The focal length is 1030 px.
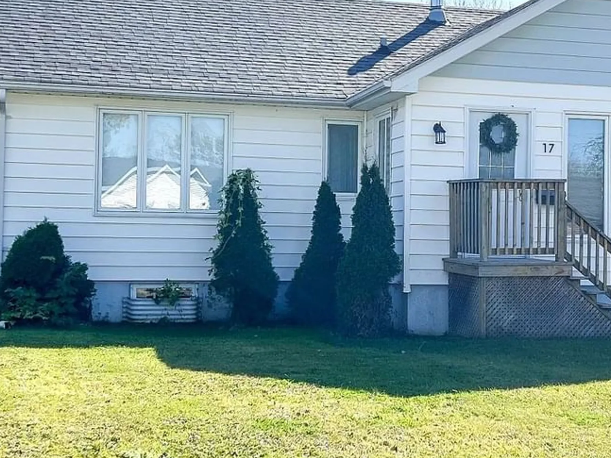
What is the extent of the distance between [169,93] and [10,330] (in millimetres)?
3564

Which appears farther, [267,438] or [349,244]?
[349,244]

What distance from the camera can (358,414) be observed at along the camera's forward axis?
7.40 m

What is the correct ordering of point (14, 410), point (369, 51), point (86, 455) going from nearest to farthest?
1. point (86, 455)
2. point (14, 410)
3. point (369, 51)

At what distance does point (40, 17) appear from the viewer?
1514 cm

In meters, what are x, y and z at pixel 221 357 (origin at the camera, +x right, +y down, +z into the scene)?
(-0.82, 1.27, 10.23)

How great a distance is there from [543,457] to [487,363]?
4.04 metres

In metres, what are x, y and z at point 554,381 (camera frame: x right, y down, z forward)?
(2.23, 1.37, 9.07)

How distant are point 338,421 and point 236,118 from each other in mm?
7509

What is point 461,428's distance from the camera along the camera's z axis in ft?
22.8

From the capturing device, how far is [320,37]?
15963mm

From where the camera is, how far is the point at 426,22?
16858mm

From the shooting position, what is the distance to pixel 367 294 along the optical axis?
12367 millimetres

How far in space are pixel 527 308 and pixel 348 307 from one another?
233 cm

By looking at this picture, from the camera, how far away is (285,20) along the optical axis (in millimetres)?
16467

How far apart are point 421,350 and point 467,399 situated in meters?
3.11

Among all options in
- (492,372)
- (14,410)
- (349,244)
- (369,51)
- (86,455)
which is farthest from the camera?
(369,51)

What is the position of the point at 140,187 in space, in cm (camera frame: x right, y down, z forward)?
(-218, -55, 1378)

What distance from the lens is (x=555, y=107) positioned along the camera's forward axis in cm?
1320

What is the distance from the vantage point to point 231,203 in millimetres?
13192

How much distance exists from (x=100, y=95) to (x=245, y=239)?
2680 millimetres

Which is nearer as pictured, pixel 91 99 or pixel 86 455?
pixel 86 455

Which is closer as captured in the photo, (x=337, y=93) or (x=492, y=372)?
(x=492, y=372)
